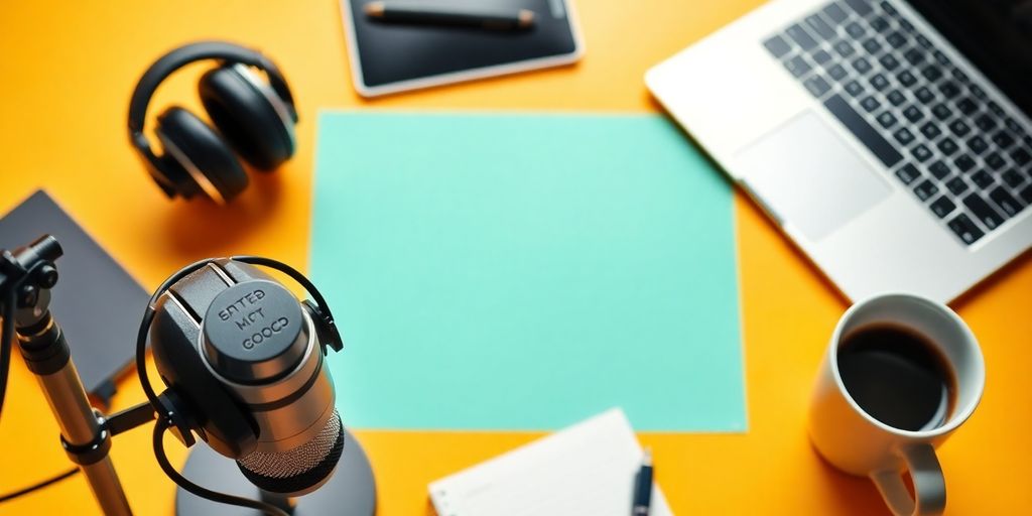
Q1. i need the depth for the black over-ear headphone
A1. 1.50 m.

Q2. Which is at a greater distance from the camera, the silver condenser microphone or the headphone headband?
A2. The headphone headband.

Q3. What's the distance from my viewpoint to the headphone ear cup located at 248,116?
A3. 1.47 m.

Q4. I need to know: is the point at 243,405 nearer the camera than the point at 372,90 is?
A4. Yes.

